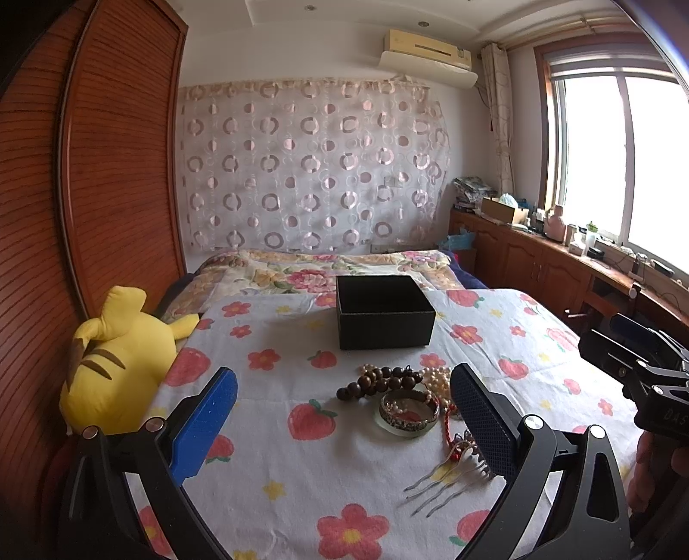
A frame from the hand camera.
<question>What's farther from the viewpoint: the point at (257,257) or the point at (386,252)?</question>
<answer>point at (386,252)</answer>
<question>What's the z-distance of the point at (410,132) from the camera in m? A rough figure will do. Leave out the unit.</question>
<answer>1.9</answer>
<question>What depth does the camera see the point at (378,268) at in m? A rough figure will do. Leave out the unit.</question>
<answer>1.4</answer>
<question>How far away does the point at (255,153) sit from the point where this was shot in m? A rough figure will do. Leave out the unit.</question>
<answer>1.8</answer>
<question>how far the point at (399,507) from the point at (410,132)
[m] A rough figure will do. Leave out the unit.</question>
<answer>2.3</answer>
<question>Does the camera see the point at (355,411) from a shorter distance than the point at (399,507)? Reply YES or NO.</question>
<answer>NO</answer>
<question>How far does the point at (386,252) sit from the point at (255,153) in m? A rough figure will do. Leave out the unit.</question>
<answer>1.4</answer>
